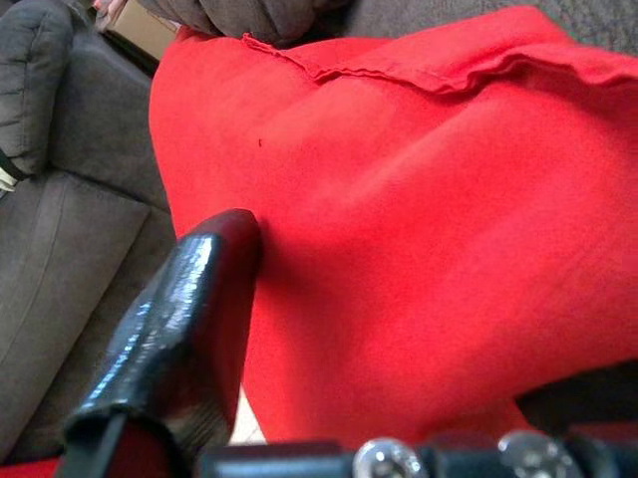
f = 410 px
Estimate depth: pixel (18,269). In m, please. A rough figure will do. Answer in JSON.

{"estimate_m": 0.79}

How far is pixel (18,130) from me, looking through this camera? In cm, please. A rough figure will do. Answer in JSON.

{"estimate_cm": 66}

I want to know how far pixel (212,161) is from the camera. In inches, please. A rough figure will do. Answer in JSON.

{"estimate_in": 6}

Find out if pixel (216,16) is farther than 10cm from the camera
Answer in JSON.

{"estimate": true}

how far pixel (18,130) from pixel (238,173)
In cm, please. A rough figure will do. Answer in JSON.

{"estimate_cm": 72}

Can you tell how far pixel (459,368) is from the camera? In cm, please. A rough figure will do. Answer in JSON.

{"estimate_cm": 6}

